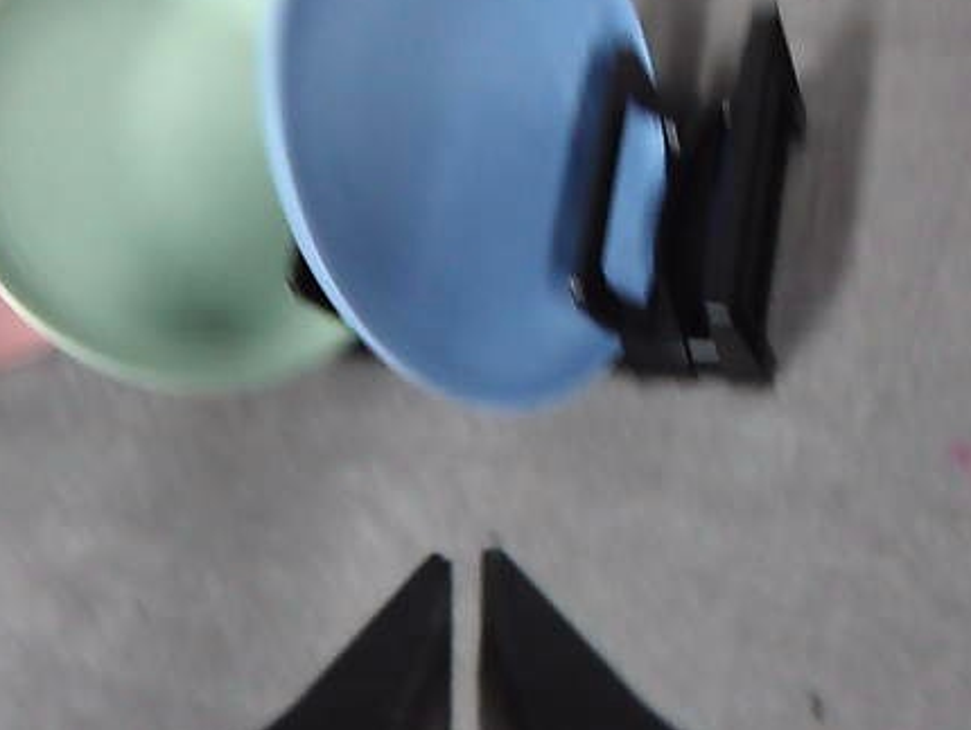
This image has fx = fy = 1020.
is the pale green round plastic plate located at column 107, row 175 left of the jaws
Yes
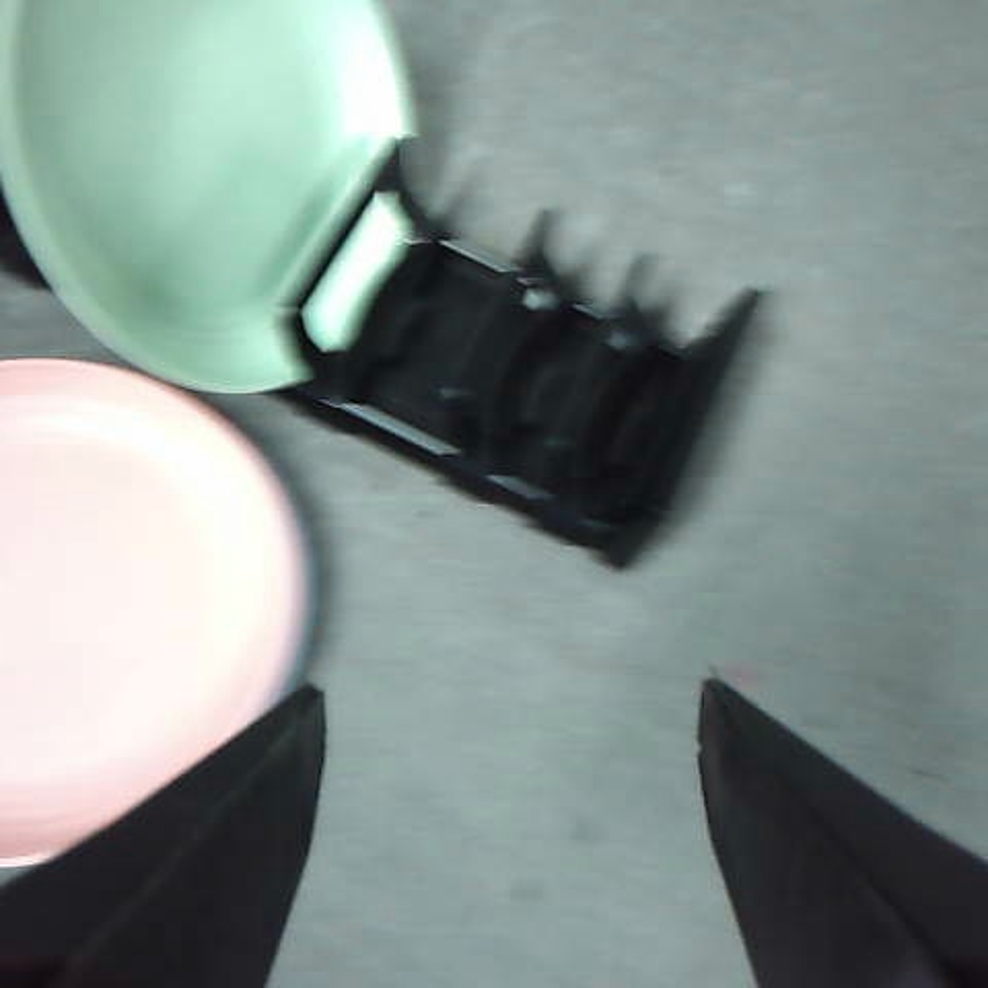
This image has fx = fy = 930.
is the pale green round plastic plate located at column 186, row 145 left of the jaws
Yes
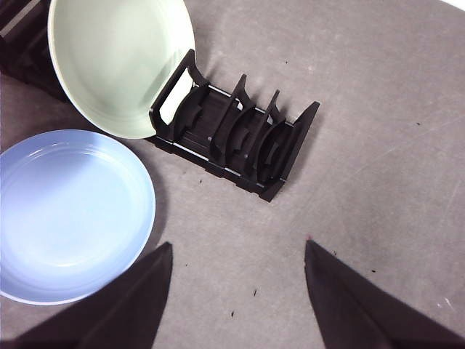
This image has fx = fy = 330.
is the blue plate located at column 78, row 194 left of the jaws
Yes
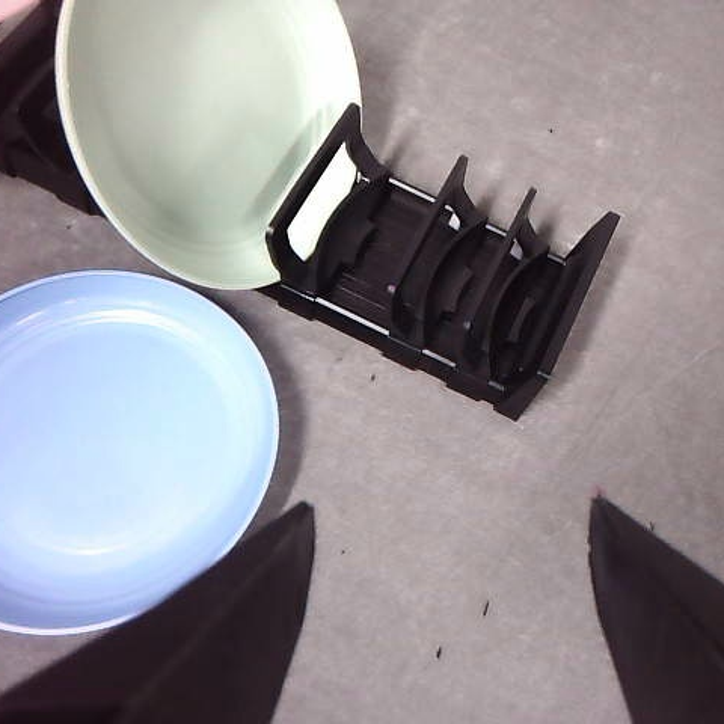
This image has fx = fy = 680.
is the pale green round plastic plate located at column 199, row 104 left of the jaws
Yes
